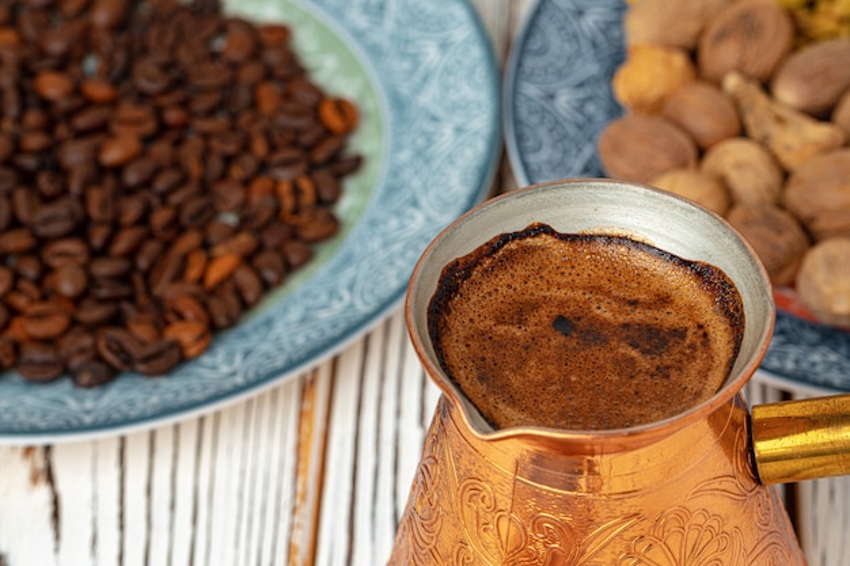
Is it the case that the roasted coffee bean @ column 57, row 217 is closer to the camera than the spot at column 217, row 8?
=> yes
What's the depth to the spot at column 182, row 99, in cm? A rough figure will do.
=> 38
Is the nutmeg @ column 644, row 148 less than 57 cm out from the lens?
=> yes
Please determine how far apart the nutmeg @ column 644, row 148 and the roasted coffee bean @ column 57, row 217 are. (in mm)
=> 131
